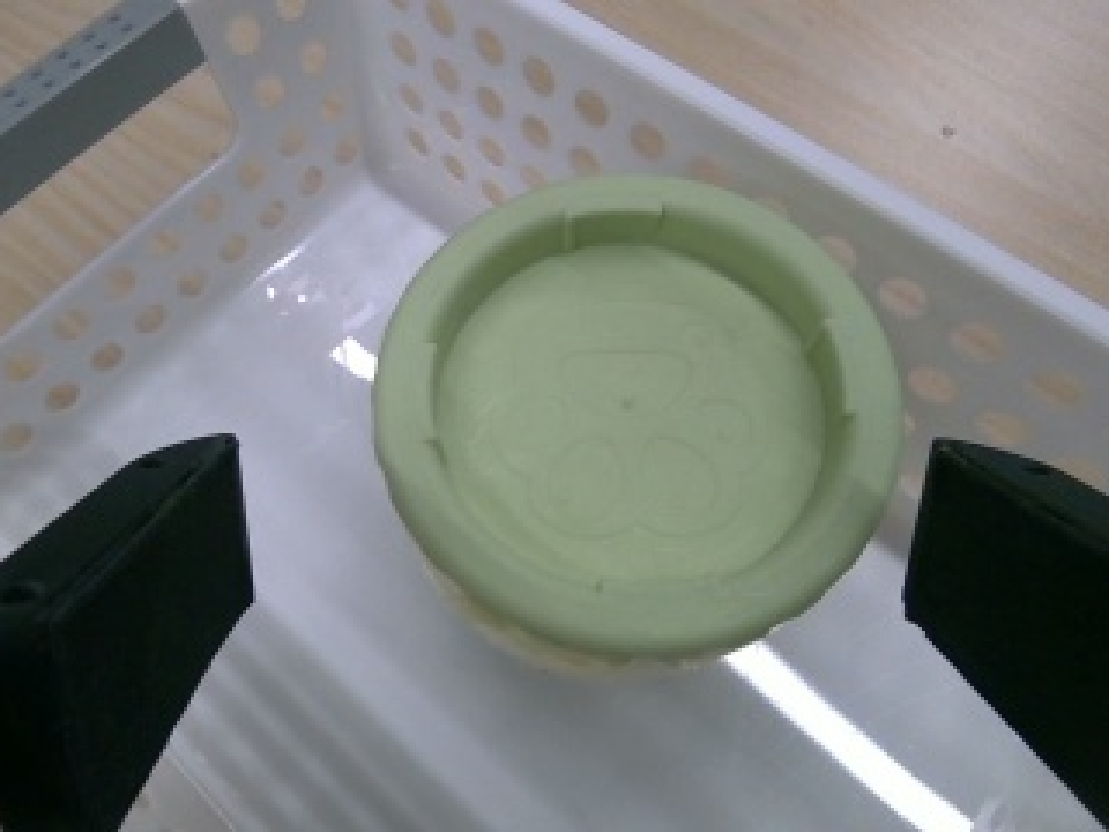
depth reading for the white perforated plastic basket ... 19.7 cm
the pale green round plastic bowl width (real) ... 7.7 cm
the pale green round plastic bowl depth ... 12.2 cm
